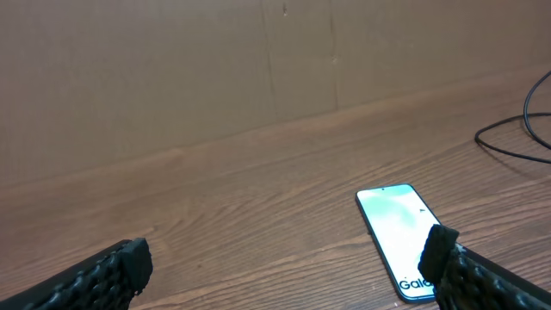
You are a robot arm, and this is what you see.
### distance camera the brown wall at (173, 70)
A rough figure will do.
The brown wall at (173, 70) sits 53 centimetres from the camera.

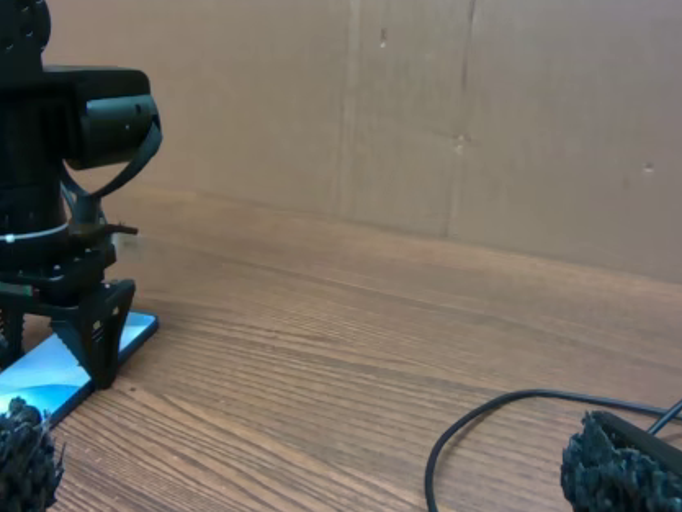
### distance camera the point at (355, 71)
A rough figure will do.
The point at (355, 71) sits 62 centimetres from the camera.

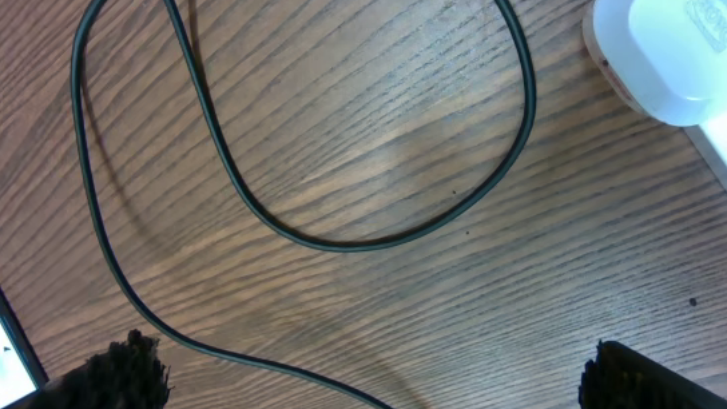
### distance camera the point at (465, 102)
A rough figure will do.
The point at (465, 102) sits 19 centimetres from the camera.

